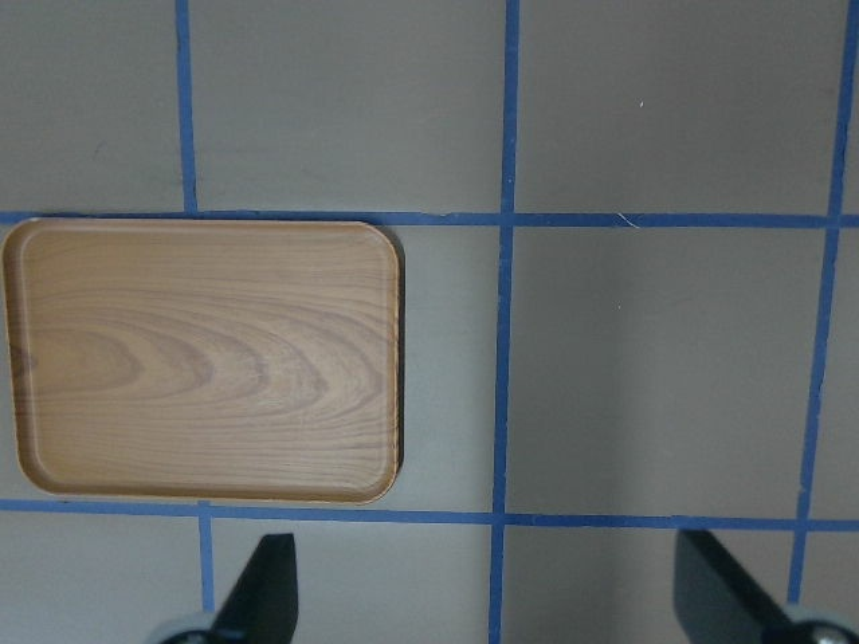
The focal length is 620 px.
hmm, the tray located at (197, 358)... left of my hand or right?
left
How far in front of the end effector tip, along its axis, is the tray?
roughly 334 mm
